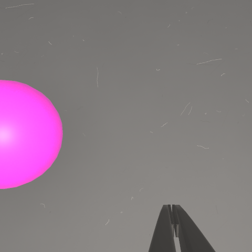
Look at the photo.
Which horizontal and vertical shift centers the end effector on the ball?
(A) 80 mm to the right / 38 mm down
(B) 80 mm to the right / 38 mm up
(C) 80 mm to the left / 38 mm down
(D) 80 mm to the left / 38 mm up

D

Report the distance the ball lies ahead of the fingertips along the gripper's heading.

6 mm

